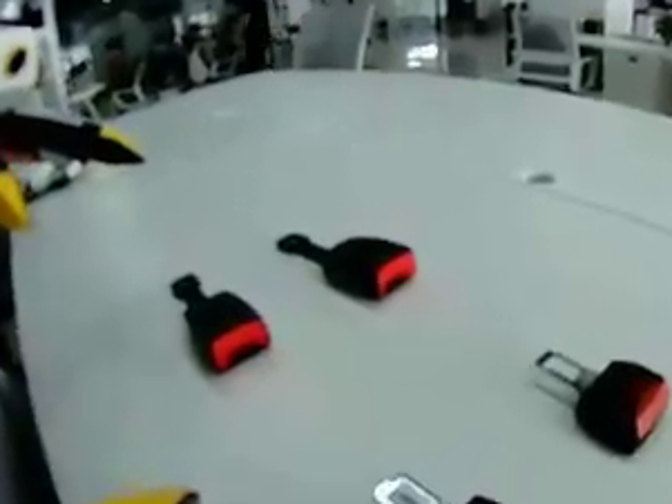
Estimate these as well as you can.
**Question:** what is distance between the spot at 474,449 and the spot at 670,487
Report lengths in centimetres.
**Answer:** 12 centimetres

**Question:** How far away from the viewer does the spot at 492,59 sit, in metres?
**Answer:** 5.02 metres

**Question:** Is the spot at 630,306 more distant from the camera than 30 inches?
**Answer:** Nope

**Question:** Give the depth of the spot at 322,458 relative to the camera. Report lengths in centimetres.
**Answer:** 25 centimetres

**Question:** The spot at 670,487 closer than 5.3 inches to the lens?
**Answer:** Nope

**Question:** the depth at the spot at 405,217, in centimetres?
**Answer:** 50 centimetres

